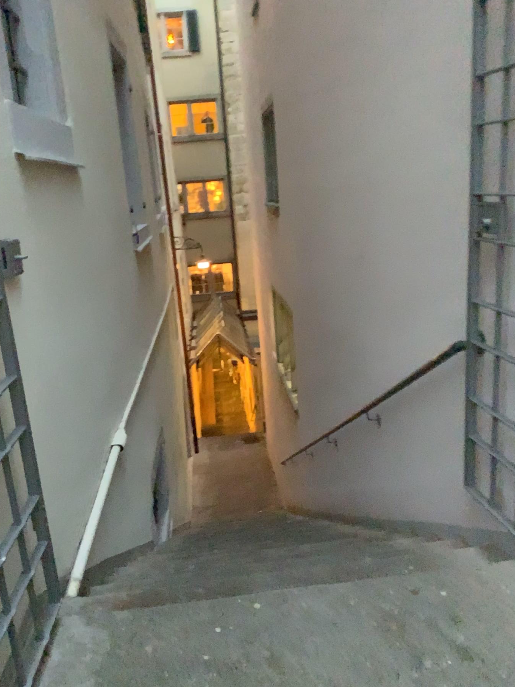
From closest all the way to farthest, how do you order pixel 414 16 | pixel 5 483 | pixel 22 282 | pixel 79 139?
pixel 5 483 → pixel 22 282 → pixel 414 16 → pixel 79 139

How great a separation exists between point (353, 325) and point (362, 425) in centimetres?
72

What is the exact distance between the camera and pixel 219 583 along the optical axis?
6.90ft

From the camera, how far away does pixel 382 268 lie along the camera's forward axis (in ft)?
11.3

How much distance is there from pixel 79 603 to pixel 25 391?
703mm

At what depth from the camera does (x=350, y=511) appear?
4.76 m

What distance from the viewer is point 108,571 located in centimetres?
275

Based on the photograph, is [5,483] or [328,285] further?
[328,285]

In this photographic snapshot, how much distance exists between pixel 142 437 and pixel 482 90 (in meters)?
3.24

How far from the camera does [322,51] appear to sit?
162 inches

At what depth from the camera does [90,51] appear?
3.76m

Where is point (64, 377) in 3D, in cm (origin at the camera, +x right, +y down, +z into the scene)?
(-81, 14, 252)

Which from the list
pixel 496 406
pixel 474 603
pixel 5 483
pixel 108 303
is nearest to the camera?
pixel 5 483

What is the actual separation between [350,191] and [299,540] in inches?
85.5

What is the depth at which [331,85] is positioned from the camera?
13.2 feet

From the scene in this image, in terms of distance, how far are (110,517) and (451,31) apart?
3.13 m

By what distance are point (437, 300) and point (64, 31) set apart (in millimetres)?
2427

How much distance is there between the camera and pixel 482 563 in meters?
2.00

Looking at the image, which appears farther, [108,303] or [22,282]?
[108,303]

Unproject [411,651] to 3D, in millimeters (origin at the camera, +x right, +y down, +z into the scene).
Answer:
(416, 834, 1637)

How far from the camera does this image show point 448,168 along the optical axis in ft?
7.87

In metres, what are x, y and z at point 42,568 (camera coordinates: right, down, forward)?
(-0.64, 0.67, 1.77)

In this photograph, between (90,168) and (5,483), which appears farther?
(90,168)
